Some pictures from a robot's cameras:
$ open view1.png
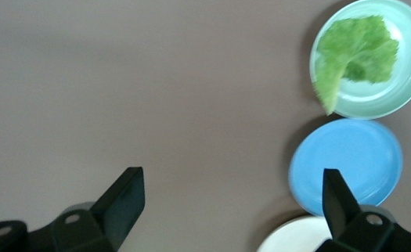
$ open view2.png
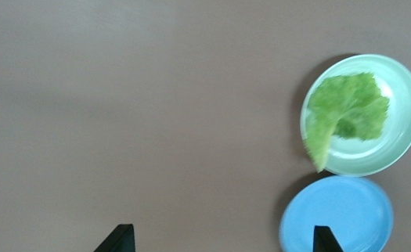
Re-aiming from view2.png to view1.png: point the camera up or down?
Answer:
down
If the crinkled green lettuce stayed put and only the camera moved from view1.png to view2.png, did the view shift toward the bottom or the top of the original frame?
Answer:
the top
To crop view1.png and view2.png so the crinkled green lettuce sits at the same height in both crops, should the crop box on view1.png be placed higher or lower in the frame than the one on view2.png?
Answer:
higher
